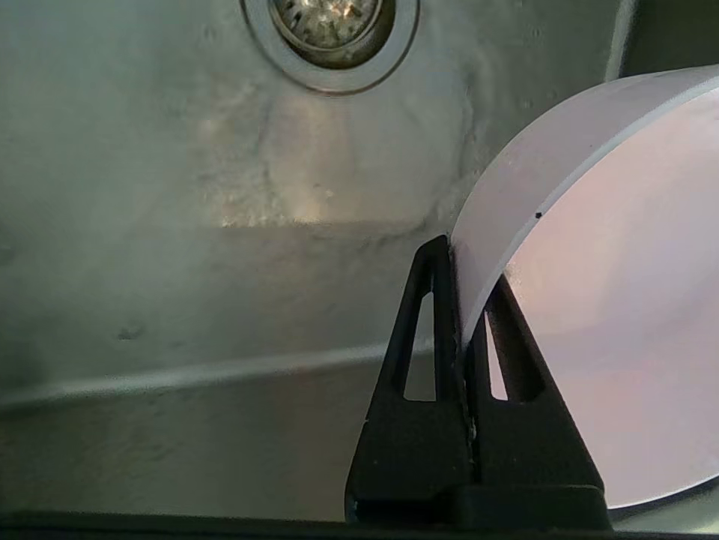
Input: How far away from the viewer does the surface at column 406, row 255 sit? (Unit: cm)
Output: 39.9
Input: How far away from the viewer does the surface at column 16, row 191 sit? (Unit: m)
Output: 0.298
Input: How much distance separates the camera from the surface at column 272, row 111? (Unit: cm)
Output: 32.7
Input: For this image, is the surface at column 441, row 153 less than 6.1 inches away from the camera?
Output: No.
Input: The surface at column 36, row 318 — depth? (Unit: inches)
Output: 13.0
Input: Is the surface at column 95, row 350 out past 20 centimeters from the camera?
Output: Yes.
